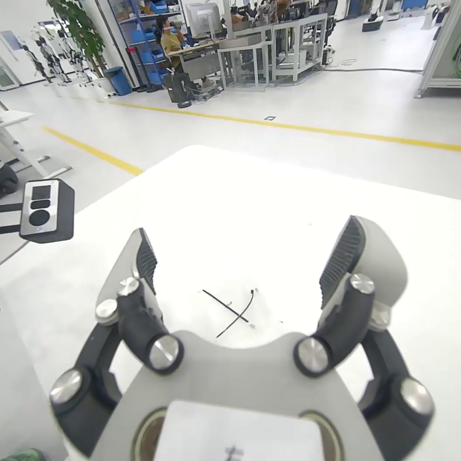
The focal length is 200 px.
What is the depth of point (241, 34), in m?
3.36
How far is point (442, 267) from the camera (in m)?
0.28
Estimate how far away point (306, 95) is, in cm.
291.7
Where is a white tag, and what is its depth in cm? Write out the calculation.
Location: (197, 431)
Endpoints: (162, 430), (319, 430)
Span in pixels = 319 − 162 = 157 px
Actual span ≈ 3.4 cm
Depth = focal length × actual span / span in pixels = 200 × 3.4 / 157 = 4.3 cm
